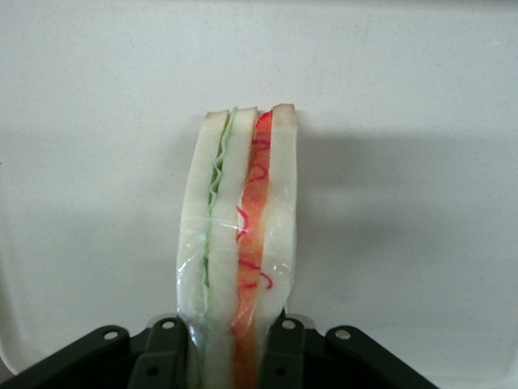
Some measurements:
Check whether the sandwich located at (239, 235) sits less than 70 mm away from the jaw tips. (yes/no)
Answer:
Yes
